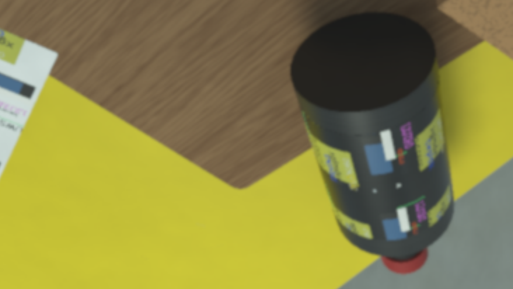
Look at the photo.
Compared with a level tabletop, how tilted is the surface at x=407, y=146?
28°.
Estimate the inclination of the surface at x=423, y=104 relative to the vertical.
40°.
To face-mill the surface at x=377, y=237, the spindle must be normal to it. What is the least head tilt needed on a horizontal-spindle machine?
77°.
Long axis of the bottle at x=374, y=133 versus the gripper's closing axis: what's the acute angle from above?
76°.
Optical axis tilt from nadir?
49°.
